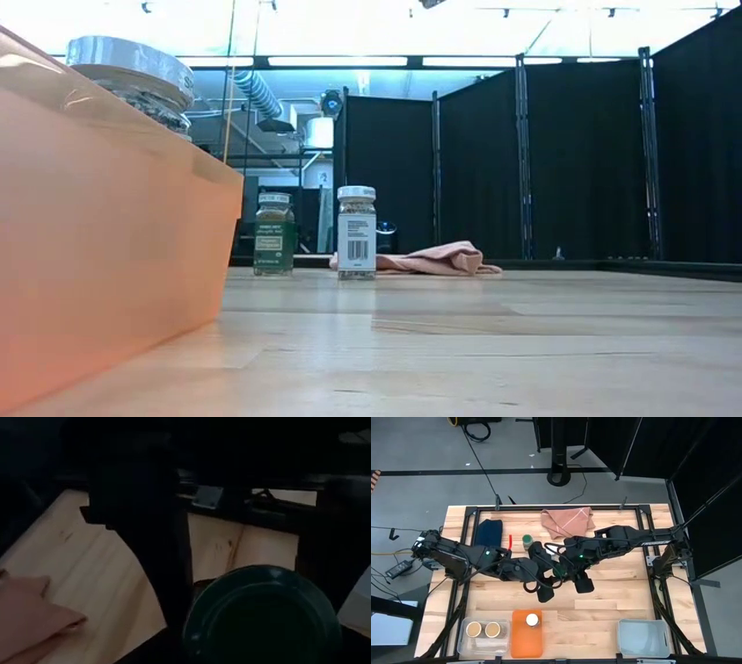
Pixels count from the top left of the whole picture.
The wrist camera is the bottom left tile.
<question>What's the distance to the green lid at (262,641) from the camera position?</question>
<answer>85 millimeters</answer>
